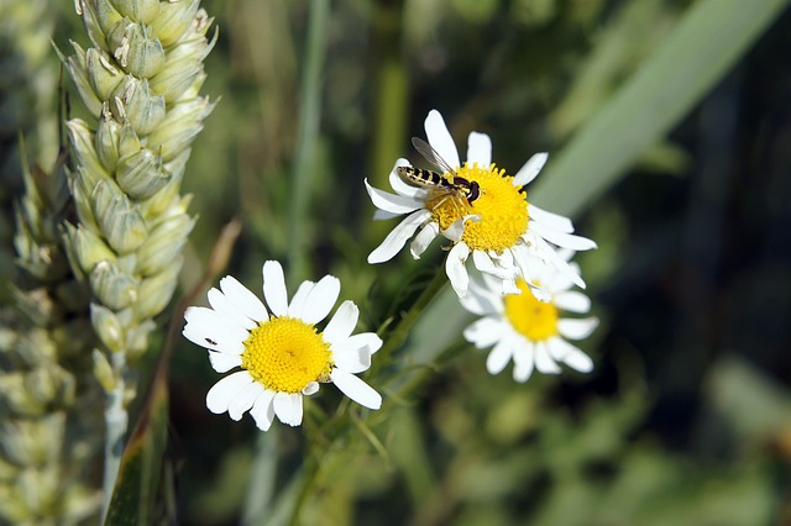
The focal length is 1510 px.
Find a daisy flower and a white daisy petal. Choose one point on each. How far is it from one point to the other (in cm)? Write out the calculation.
Daisy flower: at (477, 219), depth ≈ 14.3 cm
White daisy petal: at (562, 237), depth ≈ 15.2 cm
Offset in the image plane ≈ 0.9 cm
Depth offset = 15.2 - 14.3 = 0.9 cm
Straight-line distance = √(offset in the image plane² + depth offset²) = √(0.9² + 0.9²) = 1.3 cm
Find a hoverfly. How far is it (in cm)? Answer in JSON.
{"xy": [440, 180], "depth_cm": 14.9}
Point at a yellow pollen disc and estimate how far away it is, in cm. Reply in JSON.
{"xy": [487, 206], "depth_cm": 14.7}
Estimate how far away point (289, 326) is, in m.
0.146
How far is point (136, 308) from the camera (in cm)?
14.8
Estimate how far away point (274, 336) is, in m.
0.144
